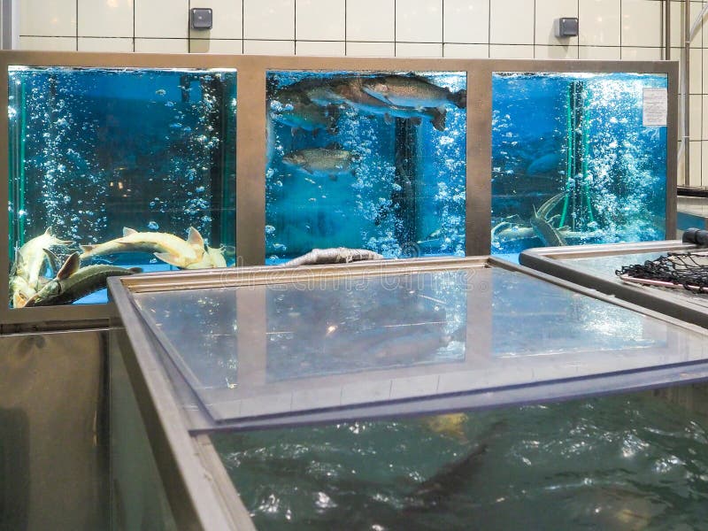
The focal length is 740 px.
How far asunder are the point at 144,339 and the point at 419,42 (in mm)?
3129

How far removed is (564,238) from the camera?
257 centimetres

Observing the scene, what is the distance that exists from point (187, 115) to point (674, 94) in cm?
171

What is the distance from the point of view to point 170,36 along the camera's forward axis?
356cm

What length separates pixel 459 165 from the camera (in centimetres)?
246

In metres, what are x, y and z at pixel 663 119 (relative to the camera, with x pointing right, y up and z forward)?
(1.10, 0.52, 2.62)

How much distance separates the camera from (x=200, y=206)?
2.29m

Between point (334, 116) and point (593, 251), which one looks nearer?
point (593, 251)

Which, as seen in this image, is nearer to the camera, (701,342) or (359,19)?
(701,342)

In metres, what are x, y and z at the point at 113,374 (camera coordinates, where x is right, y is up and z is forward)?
(-0.49, -0.22, 1.49)

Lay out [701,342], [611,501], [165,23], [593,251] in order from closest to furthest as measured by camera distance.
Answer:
[611,501], [701,342], [593,251], [165,23]

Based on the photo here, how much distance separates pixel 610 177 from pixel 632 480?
6.25 ft

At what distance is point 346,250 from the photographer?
2.38 m

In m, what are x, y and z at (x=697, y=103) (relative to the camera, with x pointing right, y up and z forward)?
(1.93, 0.91, 4.13)

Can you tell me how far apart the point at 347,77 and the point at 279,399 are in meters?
1.73

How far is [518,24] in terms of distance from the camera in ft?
12.9

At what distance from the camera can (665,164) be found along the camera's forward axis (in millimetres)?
2641

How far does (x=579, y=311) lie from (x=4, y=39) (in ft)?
9.40

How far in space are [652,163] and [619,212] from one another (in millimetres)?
221

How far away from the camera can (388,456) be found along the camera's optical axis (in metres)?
0.85

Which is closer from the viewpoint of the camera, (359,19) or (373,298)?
(373,298)

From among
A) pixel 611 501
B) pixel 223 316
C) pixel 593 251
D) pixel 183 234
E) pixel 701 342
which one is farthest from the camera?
pixel 183 234

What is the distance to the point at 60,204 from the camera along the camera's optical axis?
2191 millimetres
